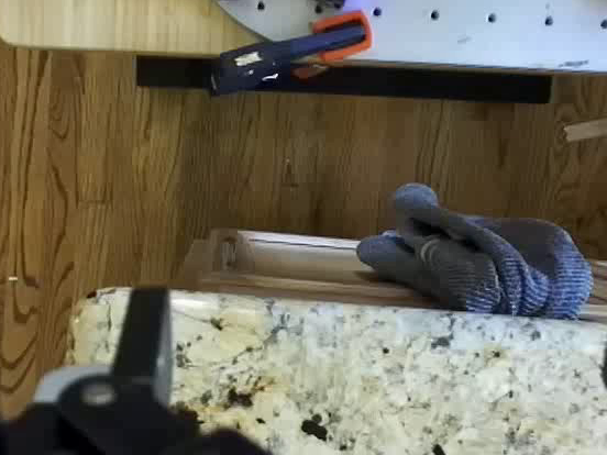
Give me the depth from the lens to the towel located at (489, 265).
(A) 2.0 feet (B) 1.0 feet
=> (A) 2.0 feet
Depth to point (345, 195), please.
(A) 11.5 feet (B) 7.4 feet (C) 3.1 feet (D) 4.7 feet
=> (D) 4.7 feet
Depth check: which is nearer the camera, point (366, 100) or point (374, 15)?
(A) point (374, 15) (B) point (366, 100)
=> (A) point (374, 15)
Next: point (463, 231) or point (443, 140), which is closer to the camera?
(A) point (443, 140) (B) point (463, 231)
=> (B) point (463, 231)
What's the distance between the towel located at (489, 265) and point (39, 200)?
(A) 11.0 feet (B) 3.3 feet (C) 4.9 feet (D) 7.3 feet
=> (B) 3.3 feet
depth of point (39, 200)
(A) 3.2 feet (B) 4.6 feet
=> (B) 4.6 feet
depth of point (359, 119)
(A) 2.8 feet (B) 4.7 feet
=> (B) 4.7 feet
